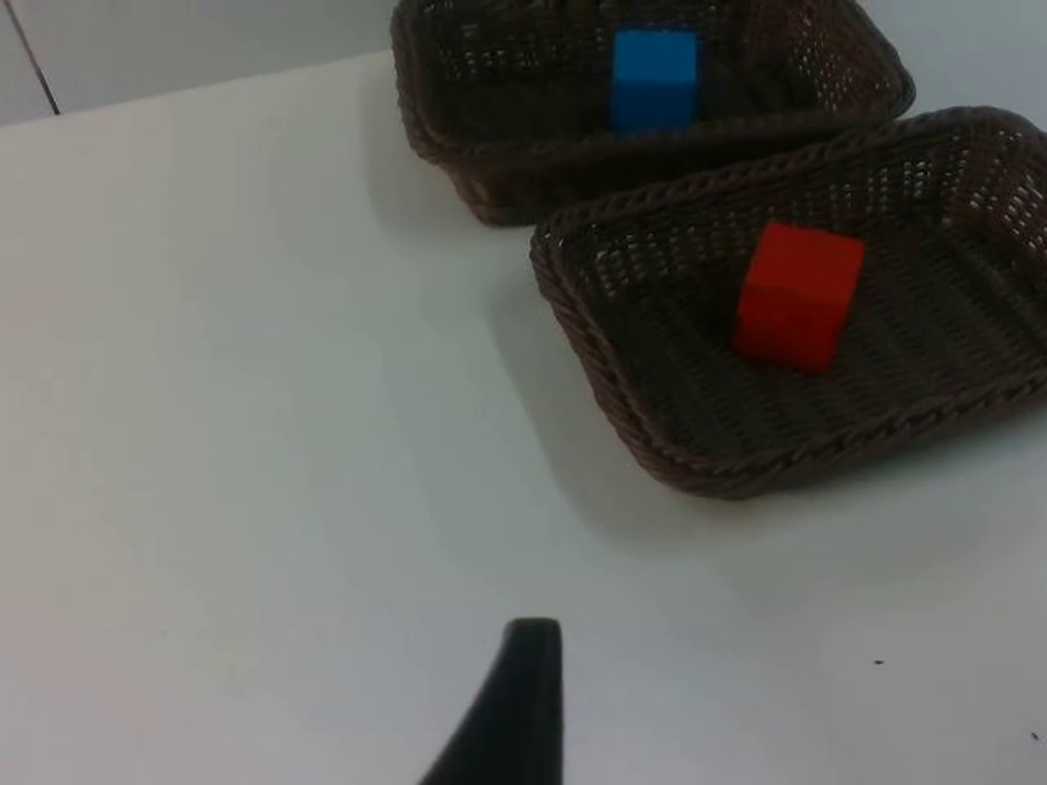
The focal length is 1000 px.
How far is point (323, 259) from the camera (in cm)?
60.0
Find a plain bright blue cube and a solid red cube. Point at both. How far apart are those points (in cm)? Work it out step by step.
Plain bright blue cube: at (656, 61), depth ≈ 59.9 cm
Solid red cube: at (802, 278), depth ≈ 48.3 cm
Gap across the image ≈ 15.5 cm
Depth gap = 59.9 - 48.3 = 11.6 cm
Distance = √(gap across the image² + depth gap²) = √(15.5² + 11.6²) = 19.4 cm
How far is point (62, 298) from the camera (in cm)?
58.1
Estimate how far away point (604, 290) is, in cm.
54.1
